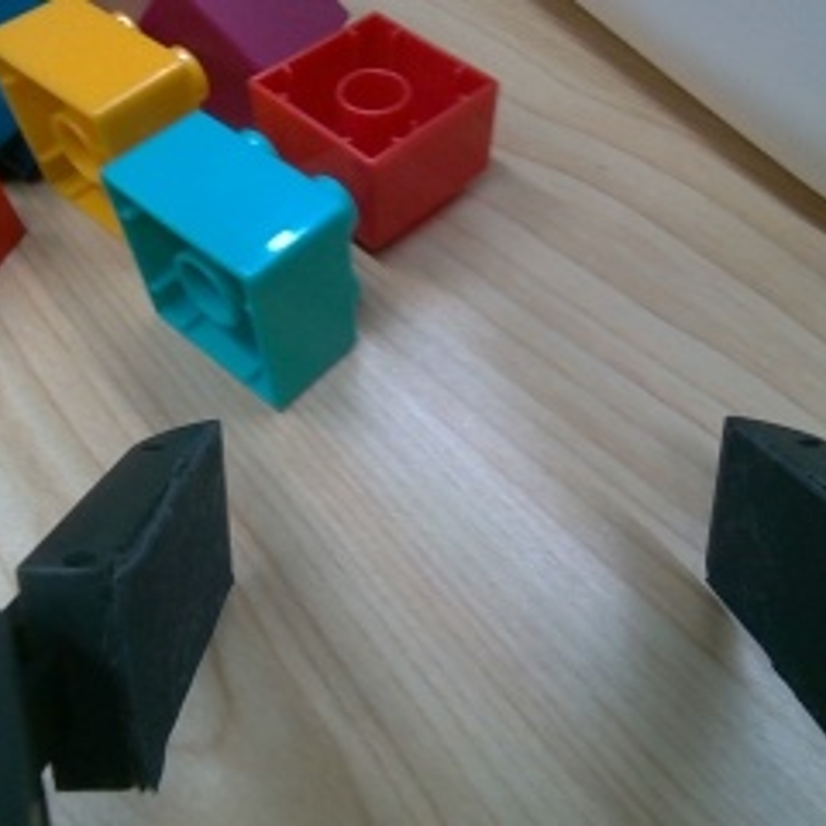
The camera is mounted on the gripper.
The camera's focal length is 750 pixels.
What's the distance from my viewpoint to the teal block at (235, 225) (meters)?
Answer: 0.099 m
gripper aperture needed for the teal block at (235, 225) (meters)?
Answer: 0.042 m
